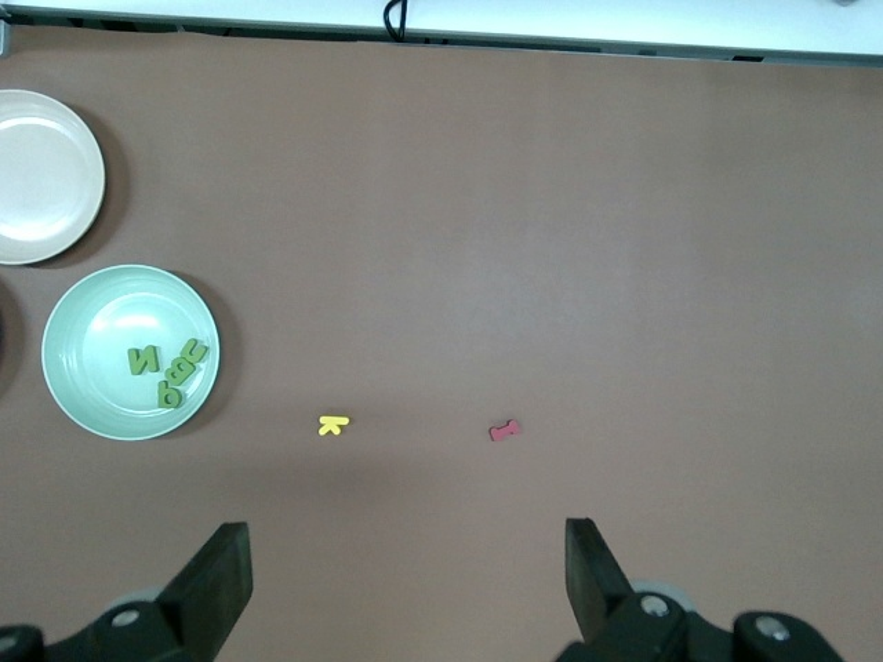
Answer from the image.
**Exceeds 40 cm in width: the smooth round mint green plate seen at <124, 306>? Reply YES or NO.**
NO

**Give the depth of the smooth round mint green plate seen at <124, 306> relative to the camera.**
Close to 61.6 cm.

